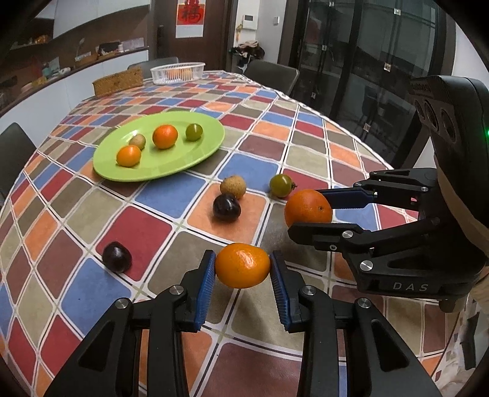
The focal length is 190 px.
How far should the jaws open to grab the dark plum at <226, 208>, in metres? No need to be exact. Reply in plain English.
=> The breadth of the dark plum at <226, 208> is about 0.03 m.
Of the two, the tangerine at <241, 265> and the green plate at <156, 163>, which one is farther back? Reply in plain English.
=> Of the pair the tangerine at <241, 265> and the green plate at <156, 163>, the one farther out is the green plate.
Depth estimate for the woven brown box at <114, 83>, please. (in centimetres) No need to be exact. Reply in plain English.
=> The woven brown box at <114, 83> sits 58 cm from the camera.
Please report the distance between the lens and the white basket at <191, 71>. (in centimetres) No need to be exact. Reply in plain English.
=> The camera is separated from the white basket at <191, 71> by 62 cm.
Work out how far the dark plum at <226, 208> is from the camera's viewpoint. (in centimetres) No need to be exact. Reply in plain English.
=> The z-distance from the camera to the dark plum at <226, 208> is 18 cm.
